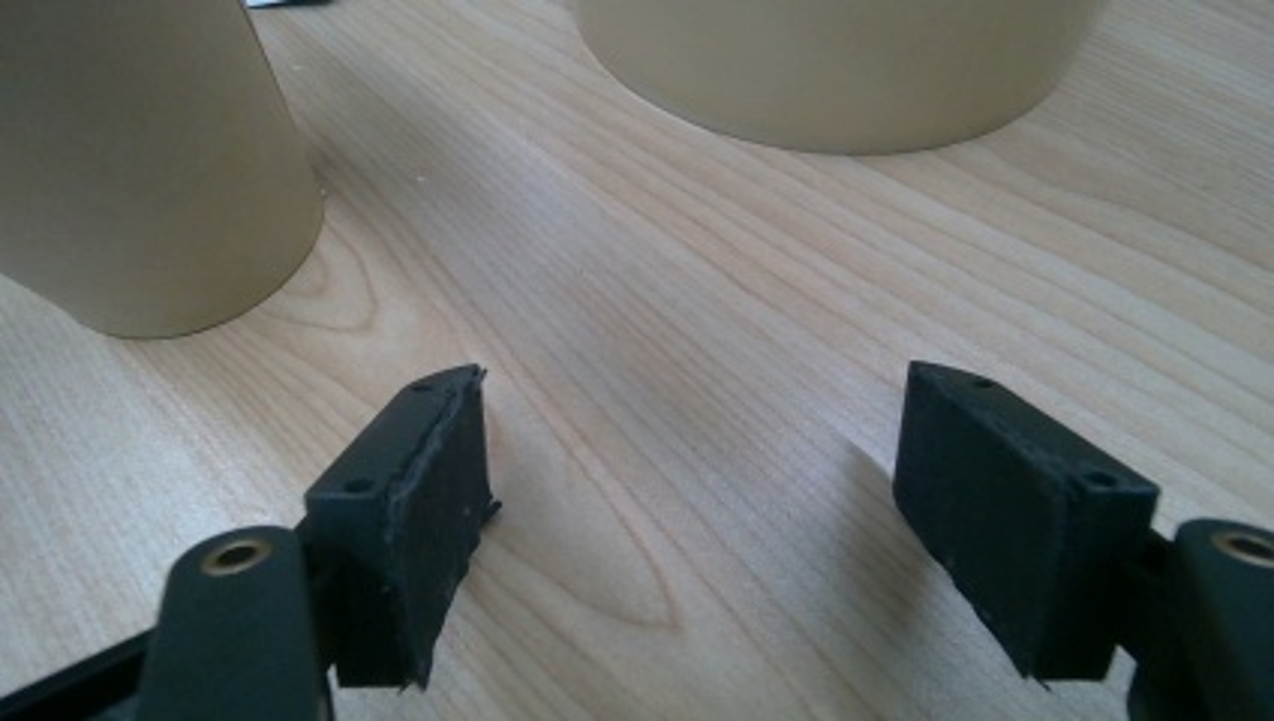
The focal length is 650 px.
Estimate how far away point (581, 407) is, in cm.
11.4
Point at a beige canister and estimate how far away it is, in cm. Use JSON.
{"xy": [836, 76], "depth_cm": 12.9}
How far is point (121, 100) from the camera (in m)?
0.088
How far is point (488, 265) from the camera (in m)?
0.130
